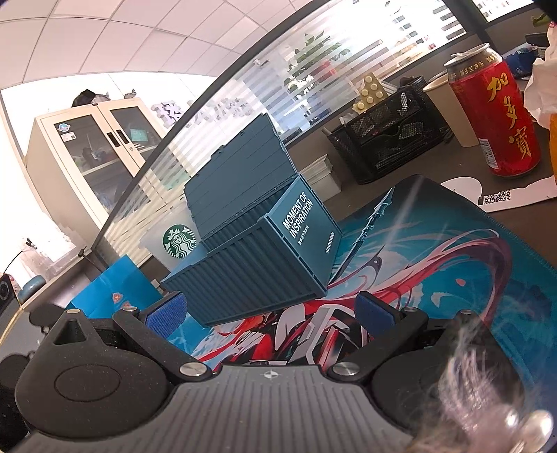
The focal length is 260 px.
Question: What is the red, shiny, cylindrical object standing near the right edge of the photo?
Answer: It is a metal beverage can.

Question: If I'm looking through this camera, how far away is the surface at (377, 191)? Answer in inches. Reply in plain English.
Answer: 14.4 inches from the camera.

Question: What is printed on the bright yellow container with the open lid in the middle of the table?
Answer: The open container is dark blue, not yellow.

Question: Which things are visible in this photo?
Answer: The photo shows a gripper with two blue-tipped fingers, an open container, a drink can, a cup with a round green logo, a black mesh basket, a cabinet with glass doors and a patterned mat.

